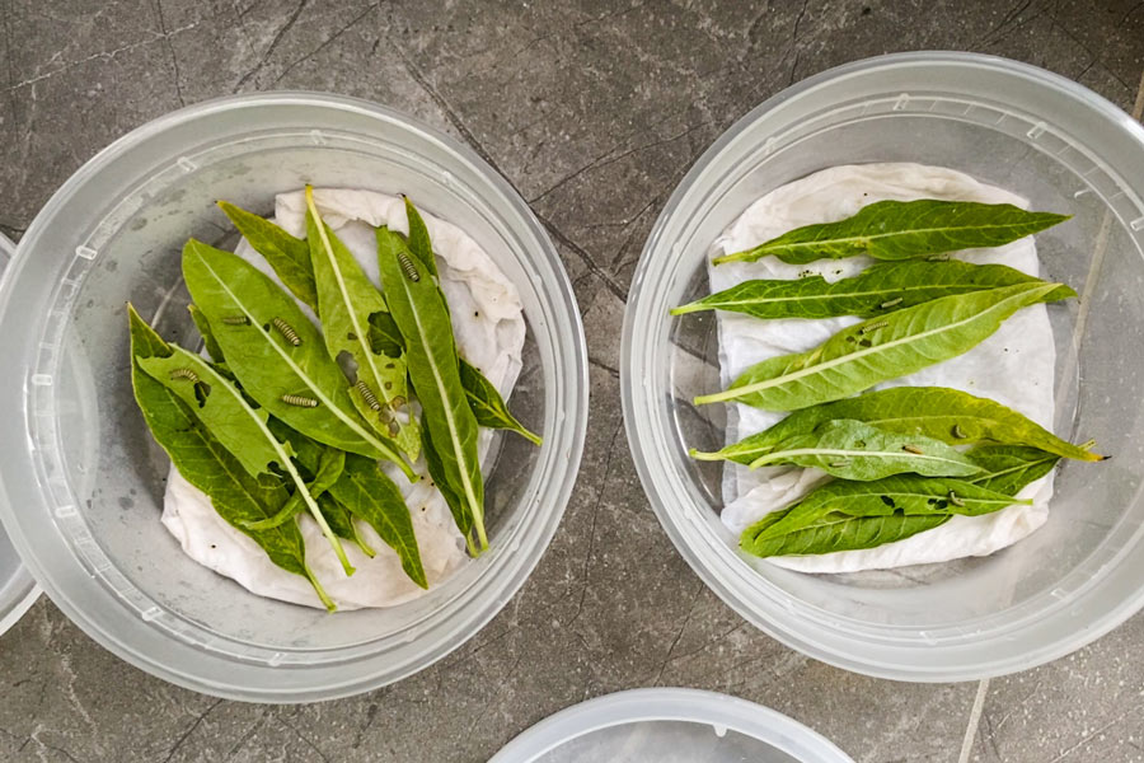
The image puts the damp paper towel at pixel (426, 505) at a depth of 34.2 cm.
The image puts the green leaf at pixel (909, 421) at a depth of 32.6 cm.
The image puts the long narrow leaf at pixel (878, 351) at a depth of 32.2 cm.
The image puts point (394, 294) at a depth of 31.9 cm.
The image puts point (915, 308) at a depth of 32.1 cm.
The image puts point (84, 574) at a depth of 33.0 cm.
